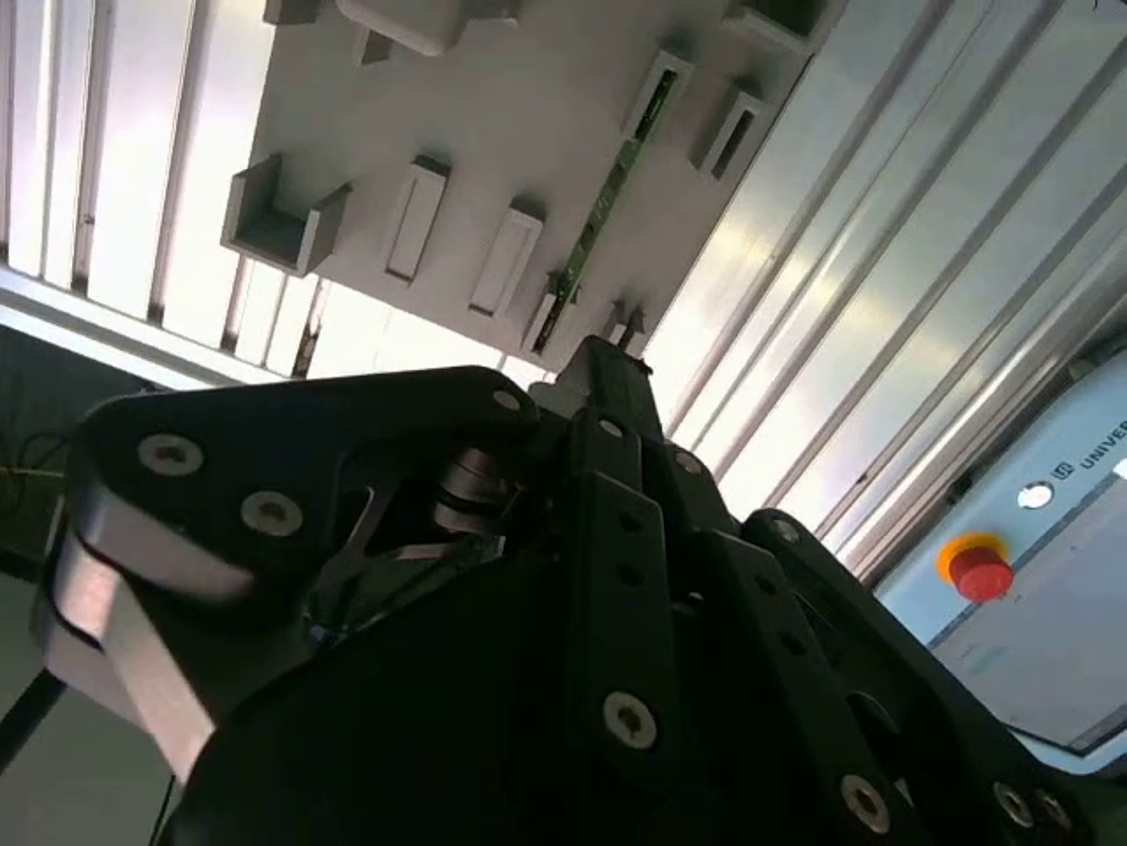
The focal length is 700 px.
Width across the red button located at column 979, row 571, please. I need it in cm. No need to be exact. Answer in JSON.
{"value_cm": 3}
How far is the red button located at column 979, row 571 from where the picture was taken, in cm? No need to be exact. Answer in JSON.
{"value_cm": 37}
